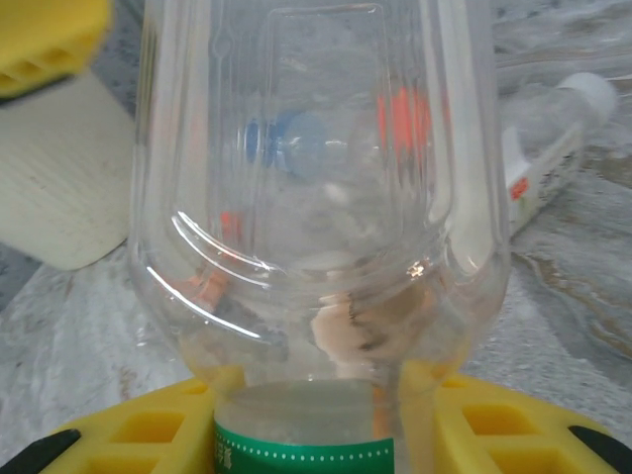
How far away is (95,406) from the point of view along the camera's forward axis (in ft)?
1.18

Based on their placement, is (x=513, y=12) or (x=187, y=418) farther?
(x=513, y=12)

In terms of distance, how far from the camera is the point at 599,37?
347mm

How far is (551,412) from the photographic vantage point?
6.6 cm

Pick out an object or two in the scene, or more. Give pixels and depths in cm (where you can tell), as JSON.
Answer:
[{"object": "white cap", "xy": [594, 92], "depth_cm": 24.7}, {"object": "clear bottle", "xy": [317, 195]}]

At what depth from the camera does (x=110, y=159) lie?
46.8 centimetres

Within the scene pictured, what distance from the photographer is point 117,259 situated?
19.27 inches

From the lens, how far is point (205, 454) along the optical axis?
0.06 m

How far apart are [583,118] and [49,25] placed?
0.28 meters

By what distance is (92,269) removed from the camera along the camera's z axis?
19.85 inches

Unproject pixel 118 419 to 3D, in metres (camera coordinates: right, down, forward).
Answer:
(-0.034, 0.031, 0.067)

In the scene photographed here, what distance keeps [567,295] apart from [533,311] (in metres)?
0.02

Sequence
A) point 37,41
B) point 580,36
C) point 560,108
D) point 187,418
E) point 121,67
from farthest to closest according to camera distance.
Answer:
1. point 121,67
2. point 580,36
3. point 560,108
4. point 37,41
5. point 187,418

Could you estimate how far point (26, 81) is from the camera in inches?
5.94

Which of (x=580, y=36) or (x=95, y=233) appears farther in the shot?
(x=95, y=233)

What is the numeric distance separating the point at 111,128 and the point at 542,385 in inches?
19.67

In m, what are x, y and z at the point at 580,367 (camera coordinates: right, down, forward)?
(0.145, 0.072, 0.214)

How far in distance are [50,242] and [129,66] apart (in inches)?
15.38
